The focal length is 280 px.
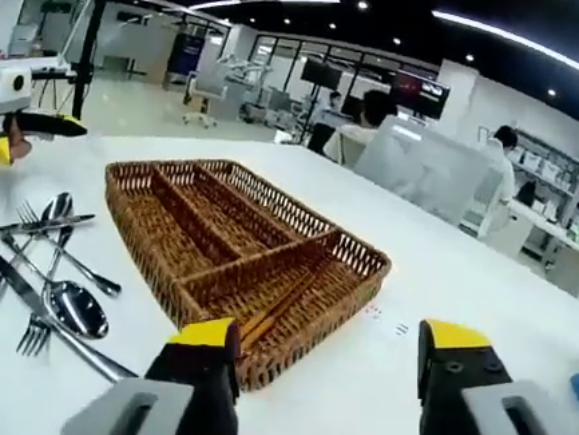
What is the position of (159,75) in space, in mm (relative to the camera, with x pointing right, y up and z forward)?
(-2768, 2806, 4828)

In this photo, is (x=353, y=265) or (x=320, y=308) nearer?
(x=320, y=308)

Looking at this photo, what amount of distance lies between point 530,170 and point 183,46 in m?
6.867

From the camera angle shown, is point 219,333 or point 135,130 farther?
point 135,130

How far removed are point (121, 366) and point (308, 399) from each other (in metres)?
0.158

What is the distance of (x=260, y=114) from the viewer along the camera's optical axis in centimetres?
501.1

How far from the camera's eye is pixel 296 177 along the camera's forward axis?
2.397 feet

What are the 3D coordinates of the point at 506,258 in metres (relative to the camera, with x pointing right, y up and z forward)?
(0.632, -0.139, 0.649)

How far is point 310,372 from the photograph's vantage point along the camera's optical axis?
236 mm

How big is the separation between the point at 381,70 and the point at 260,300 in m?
5.546

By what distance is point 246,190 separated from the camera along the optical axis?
501mm

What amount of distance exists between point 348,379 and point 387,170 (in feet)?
2.871

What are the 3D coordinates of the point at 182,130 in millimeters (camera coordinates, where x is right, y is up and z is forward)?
(-1449, 1116, 3435)

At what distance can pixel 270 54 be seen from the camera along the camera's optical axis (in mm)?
4997

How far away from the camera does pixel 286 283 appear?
1.078 ft

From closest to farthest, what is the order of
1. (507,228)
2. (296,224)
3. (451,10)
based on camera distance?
(296,224), (507,228), (451,10)

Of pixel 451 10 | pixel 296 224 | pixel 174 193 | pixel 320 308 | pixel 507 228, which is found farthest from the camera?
pixel 451 10

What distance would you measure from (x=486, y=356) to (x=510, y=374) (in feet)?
1.145

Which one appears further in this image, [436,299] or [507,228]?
[507,228]

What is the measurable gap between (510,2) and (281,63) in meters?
4.370

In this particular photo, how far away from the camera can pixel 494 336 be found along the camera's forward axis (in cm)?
32.8

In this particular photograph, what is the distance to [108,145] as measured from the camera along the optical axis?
529mm

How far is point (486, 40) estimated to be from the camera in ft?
8.987
